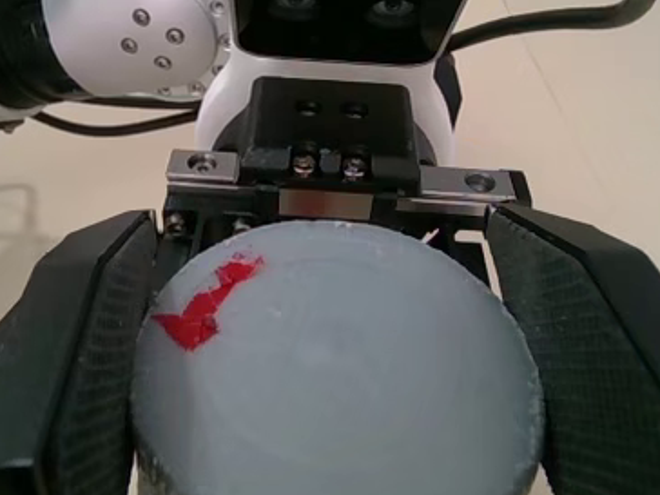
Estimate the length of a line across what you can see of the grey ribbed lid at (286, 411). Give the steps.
Real span ≈ 4.4 cm
Opposite edges: (133, 411), (543, 411)
Span in pixels = 543 - 133 = 410 px
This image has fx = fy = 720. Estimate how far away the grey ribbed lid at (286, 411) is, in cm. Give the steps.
Distance from the camera = focal length * real span / span in pixels = 720 * 4.4 / 410 = 7.7 cm
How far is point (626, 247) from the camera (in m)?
0.077
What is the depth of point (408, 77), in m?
0.156
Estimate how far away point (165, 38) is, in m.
0.240
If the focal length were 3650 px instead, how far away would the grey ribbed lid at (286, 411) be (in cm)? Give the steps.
Distance from the camera = focal length * real span / span in pixels = 3650 * 4.4 / 410 = 39.2 cm
